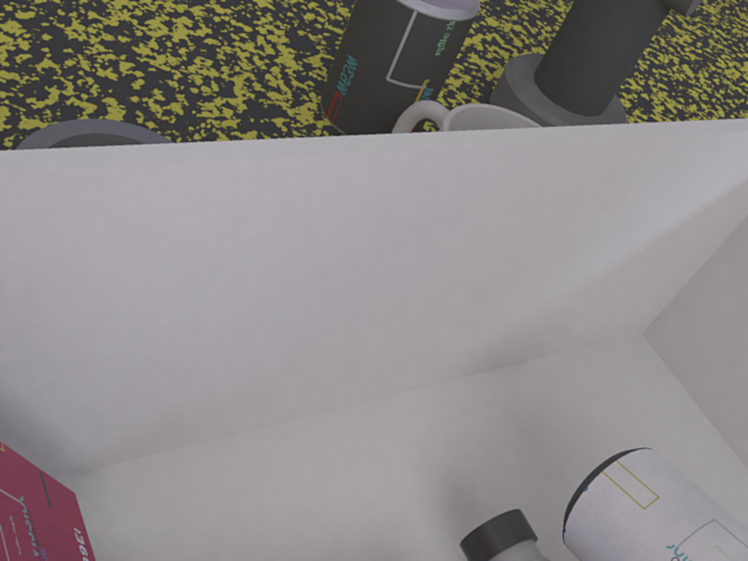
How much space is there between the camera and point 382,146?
273 millimetres

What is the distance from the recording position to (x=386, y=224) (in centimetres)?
30.4

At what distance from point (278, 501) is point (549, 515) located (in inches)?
5.35

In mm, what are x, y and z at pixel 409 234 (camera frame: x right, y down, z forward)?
(13, -18, 316)

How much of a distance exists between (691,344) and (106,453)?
338 millimetres

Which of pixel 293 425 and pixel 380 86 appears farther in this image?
pixel 380 86

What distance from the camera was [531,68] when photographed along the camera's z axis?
650mm

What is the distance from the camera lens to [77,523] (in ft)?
0.889

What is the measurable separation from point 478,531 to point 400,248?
120 mm

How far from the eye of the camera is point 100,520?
0.330 m

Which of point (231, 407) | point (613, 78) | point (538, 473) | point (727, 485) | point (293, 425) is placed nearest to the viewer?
point (231, 407)

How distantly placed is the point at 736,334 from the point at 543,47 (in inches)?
15.13

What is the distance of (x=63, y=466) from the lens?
33.0 cm

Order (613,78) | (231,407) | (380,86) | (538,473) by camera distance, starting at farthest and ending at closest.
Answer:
(613,78), (380,86), (538,473), (231,407)

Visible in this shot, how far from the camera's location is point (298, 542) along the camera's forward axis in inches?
13.88

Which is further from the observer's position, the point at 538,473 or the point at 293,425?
the point at 538,473

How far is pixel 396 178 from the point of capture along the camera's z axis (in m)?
0.285

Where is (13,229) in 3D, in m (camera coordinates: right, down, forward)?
(-0.097, -0.014, 0.224)

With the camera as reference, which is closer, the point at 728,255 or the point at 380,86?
the point at 728,255

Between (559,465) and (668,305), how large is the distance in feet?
0.455

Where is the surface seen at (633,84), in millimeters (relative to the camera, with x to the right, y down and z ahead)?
(241, -182, 777)

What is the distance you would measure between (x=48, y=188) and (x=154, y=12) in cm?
40.9

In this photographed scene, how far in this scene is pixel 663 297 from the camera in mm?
495
